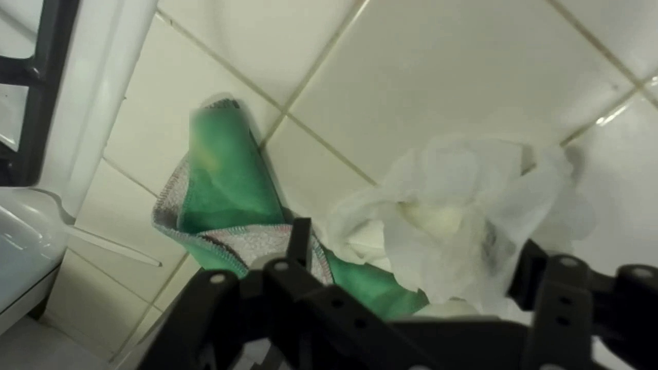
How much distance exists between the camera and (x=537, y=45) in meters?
0.156

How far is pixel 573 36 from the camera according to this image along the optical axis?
151mm

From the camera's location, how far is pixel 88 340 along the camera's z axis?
1.268 feet

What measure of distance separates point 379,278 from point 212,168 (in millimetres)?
117

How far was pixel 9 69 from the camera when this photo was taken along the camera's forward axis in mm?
230

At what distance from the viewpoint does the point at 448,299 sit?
187mm

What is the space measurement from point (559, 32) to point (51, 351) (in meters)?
0.497

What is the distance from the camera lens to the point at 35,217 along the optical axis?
314mm

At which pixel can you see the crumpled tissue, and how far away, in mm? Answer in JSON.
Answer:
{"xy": [452, 221], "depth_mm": 185}

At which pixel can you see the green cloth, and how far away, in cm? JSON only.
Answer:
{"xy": [231, 172], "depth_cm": 21.0}

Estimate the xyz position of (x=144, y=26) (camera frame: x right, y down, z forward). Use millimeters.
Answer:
(-100, -86, 200)

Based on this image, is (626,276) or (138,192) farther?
(138,192)

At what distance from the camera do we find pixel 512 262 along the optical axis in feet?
0.457

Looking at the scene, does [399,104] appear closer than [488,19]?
No

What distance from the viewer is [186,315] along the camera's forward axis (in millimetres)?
95

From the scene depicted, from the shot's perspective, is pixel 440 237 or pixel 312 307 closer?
pixel 312 307

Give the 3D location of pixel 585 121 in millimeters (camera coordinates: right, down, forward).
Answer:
(111, -29, 165)

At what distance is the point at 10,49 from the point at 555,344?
0.335m

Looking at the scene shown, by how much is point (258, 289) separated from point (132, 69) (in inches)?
6.68
